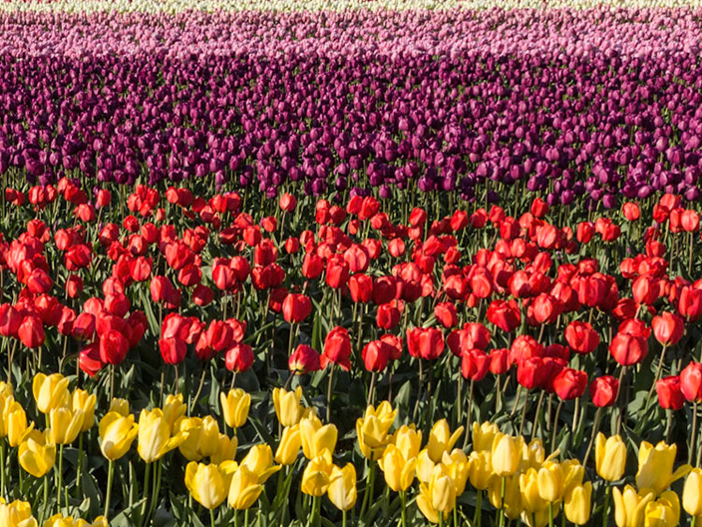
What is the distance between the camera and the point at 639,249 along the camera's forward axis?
7785 mm

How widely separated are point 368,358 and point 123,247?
1.40 meters

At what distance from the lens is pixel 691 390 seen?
369cm

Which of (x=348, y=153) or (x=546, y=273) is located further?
(x=348, y=153)

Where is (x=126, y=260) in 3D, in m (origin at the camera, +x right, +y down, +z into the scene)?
(-0.81, -0.01, 4.70)

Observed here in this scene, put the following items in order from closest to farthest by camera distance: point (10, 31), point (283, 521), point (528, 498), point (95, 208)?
point (528, 498), point (283, 521), point (95, 208), point (10, 31)

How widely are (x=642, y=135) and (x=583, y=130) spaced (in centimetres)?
108

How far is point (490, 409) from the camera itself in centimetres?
484

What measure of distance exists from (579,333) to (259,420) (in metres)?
1.15

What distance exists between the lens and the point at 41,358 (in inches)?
194

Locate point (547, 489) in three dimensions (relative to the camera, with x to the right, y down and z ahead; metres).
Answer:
(0.42, 0.50, 2.98)

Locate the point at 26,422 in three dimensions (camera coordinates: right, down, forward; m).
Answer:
(-0.82, 0.40, 3.24)

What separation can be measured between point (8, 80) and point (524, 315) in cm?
947

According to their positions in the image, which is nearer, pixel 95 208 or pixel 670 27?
pixel 95 208

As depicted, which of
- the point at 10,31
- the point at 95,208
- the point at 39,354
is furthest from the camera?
the point at 10,31

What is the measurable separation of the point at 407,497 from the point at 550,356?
1.83 ft

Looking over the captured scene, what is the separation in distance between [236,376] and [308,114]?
6763 millimetres

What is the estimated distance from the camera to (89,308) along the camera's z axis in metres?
3.95

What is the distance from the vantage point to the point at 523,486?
3.00 m

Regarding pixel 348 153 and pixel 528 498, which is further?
pixel 348 153

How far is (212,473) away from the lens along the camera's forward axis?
9.54 ft

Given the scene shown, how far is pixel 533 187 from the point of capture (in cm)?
897

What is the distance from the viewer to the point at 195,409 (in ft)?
16.0
